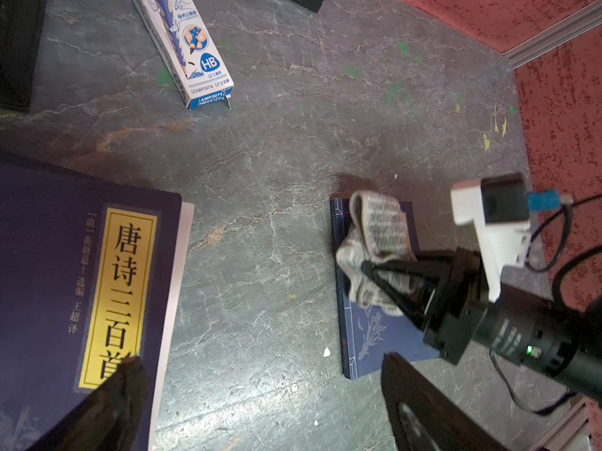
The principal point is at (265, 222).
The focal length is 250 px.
Using a camera-centered coordinate system with x right, y down, z forward, where is the larger dark blue book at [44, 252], in cm?
=> (-11.8, 1.5, 13.7)
Describe the yellow label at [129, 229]'s position with the gripper's fingertips as the reference point: three values x, y, z in cm, camera axes x right, y down, z forward.
=> (-7.2, -4.8, 4.1)
